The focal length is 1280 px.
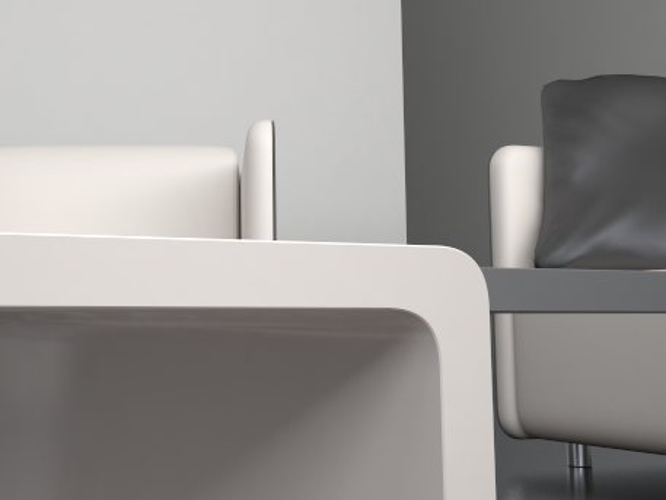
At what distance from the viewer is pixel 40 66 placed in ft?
14.3

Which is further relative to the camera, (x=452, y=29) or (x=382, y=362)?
(x=452, y=29)

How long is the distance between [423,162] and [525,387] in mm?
4882

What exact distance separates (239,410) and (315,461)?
1.9 inches

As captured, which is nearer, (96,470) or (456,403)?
(456,403)

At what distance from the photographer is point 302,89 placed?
486 cm

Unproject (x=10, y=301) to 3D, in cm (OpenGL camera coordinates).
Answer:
(-7, -1, -27)

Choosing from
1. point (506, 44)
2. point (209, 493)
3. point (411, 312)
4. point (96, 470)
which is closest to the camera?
point (411, 312)

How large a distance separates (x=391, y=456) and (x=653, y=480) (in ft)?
7.44

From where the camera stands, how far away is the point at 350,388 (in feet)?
1.17

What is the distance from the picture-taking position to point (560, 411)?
8.50 ft

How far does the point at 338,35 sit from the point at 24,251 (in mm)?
4753

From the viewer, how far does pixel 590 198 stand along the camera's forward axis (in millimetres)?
2682

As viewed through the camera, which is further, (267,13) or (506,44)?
(506,44)

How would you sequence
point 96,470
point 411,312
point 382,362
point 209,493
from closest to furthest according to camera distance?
1. point 411,312
2. point 382,362
3. point 209,493
4. point 96,470

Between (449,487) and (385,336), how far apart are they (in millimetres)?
42

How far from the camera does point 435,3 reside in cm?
740

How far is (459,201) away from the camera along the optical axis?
23.6 feet

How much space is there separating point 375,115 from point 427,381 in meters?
4.71

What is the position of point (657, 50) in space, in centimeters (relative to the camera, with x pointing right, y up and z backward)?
(145, 90, -586)

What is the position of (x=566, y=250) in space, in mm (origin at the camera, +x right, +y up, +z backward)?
(463, 4, -2648)

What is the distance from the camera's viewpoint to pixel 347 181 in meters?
4.93

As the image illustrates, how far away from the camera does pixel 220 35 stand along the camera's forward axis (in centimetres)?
470
